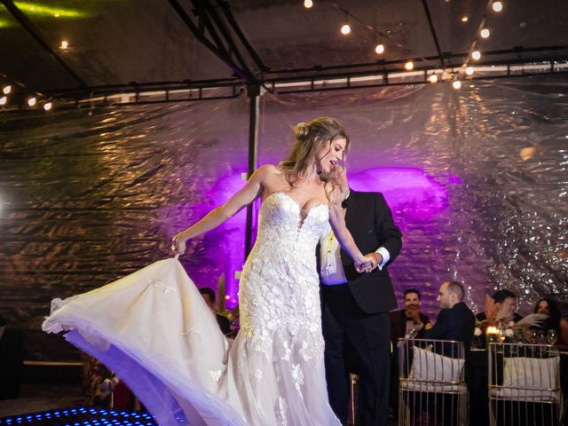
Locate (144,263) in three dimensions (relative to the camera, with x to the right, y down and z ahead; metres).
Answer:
(-1.83, 0.66, 8.37)

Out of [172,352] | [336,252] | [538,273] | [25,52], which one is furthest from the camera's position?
[25,52]

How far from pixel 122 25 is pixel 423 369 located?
5282 mm

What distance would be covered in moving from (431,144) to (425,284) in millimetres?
1649

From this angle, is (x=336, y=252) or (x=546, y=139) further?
(x=546, y=139)

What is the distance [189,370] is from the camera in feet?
9.38

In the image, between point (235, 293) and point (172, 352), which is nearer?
point (172, 352)

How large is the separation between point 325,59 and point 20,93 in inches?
179

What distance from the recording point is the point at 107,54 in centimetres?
809

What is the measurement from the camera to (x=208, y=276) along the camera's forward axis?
814 centimetres

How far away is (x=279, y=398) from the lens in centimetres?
308

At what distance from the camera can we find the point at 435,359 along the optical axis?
4945mm

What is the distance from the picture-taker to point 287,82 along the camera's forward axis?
8172mm

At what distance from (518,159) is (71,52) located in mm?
5638

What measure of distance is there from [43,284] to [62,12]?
3.57 metres

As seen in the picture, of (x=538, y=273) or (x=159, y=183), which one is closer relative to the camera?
(x=538, y=273)

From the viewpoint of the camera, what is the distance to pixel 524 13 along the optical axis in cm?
670

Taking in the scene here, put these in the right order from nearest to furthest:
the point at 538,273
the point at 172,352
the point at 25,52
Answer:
the point at 172,352
the point at 538,273
the point at 25,52

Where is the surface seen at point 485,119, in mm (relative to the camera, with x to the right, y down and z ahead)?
(2341, -1085, 7395)

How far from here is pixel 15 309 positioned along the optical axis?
8648 millimetres

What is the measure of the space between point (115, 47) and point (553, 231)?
5621mm

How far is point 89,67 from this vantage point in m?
8.42

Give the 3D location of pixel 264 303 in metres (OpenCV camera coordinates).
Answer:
(-0.10, 0.46, 3.21)
